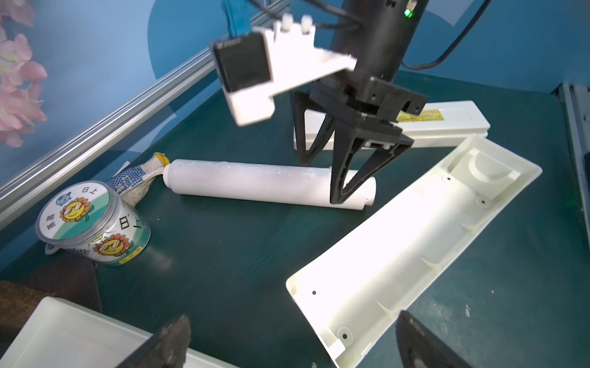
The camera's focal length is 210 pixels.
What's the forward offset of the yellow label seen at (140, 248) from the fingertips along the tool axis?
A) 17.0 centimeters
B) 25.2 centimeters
A) 17.0 centimeters

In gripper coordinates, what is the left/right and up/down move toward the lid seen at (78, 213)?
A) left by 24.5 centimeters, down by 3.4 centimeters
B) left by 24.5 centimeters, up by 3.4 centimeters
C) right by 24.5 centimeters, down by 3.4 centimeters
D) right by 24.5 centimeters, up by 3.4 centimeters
A) left by 24.5 centimeters, down by 3.4 centimeters

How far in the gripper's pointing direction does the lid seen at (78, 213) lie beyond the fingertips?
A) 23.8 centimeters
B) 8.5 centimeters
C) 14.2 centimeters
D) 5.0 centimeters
C) 14.2 centimeters

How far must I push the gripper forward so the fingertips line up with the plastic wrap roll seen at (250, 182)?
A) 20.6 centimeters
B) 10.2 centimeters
A) 20.6 centimeters

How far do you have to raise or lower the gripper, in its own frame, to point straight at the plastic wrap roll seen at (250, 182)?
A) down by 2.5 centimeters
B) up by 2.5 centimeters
A) down by 2.5 centimeters

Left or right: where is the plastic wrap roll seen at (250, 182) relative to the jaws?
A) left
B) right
A) left

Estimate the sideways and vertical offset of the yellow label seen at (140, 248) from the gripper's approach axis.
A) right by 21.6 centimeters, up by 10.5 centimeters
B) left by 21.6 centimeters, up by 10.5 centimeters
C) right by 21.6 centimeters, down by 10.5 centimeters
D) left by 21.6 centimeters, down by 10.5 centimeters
D) left by 21.6 centimeters, down by 10.5 centimeters

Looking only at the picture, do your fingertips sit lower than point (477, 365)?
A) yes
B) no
B) no

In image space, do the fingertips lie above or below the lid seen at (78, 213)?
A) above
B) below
B) below

